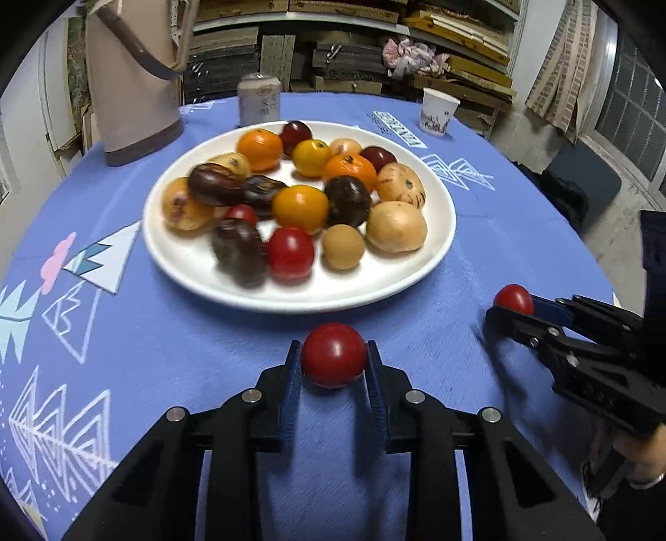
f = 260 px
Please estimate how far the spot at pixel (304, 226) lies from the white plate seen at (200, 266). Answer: Approximately 7.5 cm
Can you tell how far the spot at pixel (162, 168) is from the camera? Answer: Approximately 25.7 cm
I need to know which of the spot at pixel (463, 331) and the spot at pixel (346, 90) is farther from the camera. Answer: The spot at pixel (346, 90)
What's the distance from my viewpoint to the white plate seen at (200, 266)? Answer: Approximately 15.4 cm
